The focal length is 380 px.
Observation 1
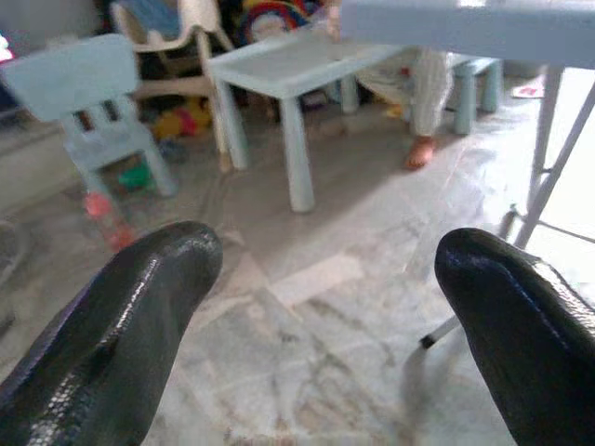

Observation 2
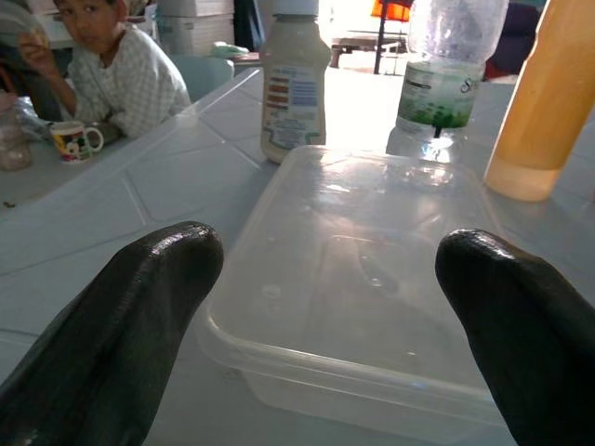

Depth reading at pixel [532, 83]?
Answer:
Looks like 28.4 centimeters.
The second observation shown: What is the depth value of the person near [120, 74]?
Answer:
Looks like 107.7 centimeters.
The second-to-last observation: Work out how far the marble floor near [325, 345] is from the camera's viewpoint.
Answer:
93.7 centimeters.
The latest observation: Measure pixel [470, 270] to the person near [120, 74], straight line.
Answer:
121.2 centimeters or so.
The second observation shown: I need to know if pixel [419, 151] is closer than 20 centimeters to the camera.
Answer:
No
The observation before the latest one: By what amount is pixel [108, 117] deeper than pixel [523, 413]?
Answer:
About 123.0 centimeters.
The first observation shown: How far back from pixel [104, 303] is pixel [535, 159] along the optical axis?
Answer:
75.1 centimeters behind.
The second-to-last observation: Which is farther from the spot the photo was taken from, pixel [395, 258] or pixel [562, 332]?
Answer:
The farther one is pixel [395, 258].
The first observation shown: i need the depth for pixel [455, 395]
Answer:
Maybe 81.2 centimeters.
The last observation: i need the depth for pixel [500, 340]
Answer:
That's 7.6 centimeters.
